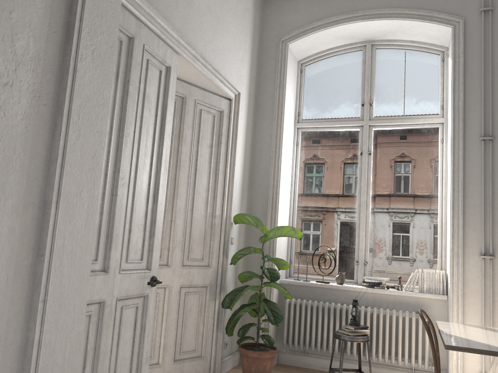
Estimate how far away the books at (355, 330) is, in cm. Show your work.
Edges: (341, 328), (369, 329)
True size ~ 27.1 cm
Size in the image = sqrt((369 - 341)**2 + (329 - 328)**2) = 28 px
Focal length ~ 430 px
Distance from the camera = focal length * true size / size in the image = 430 * 27.1 / 28 = 416.2 cm
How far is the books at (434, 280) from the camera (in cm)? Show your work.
Edges: (433, 270), (434, 293)
True size ~ 25.1 cm
Size in the image = sqrt((434 - 433)**2 + (293 - 270)**2) = 23 px
Distance from the camera = focal length * true size / size in the image = 430 * 25.1 / 23 = 469.3 cm
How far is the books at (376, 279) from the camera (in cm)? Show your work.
Edges: (363, 278), (389, 279)
True size ~ 29.3 cm
Size in the image = sqrt((389 - 363)**2 + (279 - 278)**2) = 26 px
Distance from the camera = focal length * true size / size in the image = 430 * 29.3 / 26 = 484.6 cm
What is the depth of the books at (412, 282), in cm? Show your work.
Edges: (416, 269), (409, 291)
True size ~ 25.1 cm
Size in the image = sqrt((416 - 409)**2 + (291 - 269)**2) = 23 px
Distance from the camera = focal length * true size / size in the image = 430 * 25.1 / 23 = 469.3 cm
